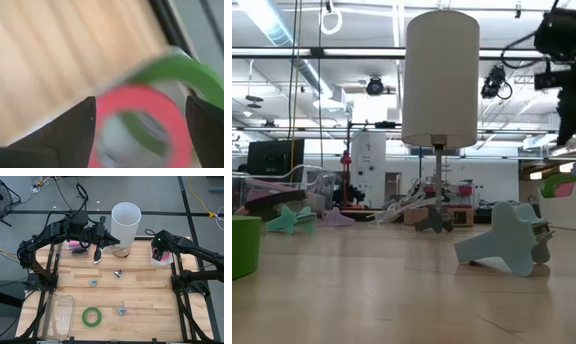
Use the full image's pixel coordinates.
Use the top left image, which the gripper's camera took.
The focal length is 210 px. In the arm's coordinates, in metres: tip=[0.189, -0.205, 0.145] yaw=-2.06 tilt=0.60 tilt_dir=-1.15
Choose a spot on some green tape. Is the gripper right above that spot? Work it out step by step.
Green tape: pixel (190, 77)
Going straight down, the gripper lands at: (82, 96)
Gap right in the picture ≈ 0.089 m
Gap up in the picture ≈ 0.020 m
Picture right, in the arm's axes = (cos(yaw), sin(yaw)) = (cos(-2.06), sin(-2.06)) = (-0.470, -0.883)
Picture up, in the arm's axes = (-sin(yaw), cos(yaw)) = (0.883, -0.470)
Move = gap right * picture right + gap up * picture up = 0.089 * (-0.470, -0.883) + 0.020 * (0.883, -0.470) = (-0.024, -0.088) m
Goal = tip + move = (0.189, -0.205) + (-0.024, -0.088) = (0.165, -0.293) m
Length of the move = sqrt((-0.024)^2 + (-0.088)^2) = 0.091 m
Lined up (within 0.02 m)? 0.091 >= 0.02, so no
